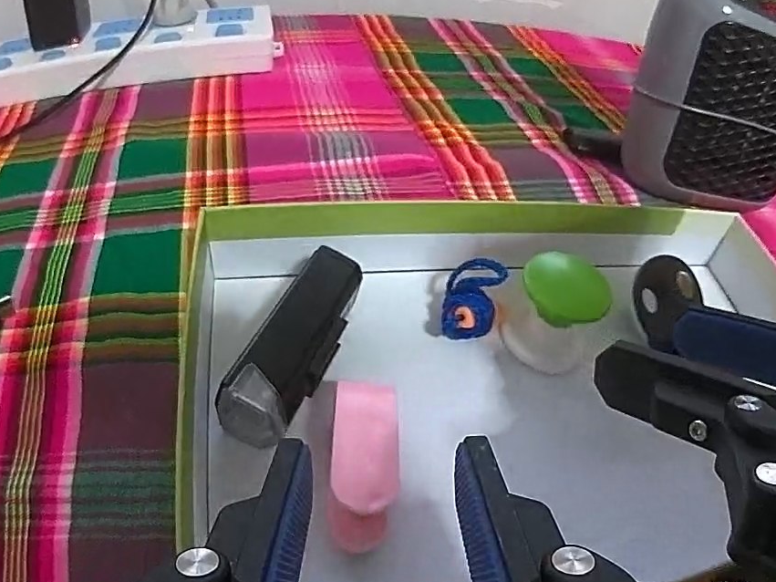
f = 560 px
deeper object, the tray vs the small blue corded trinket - the small blue corded trinket
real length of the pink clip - 48 mm
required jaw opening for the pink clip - 18 mm
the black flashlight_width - 23 mm
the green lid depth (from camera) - 181 mm
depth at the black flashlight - 160 mm
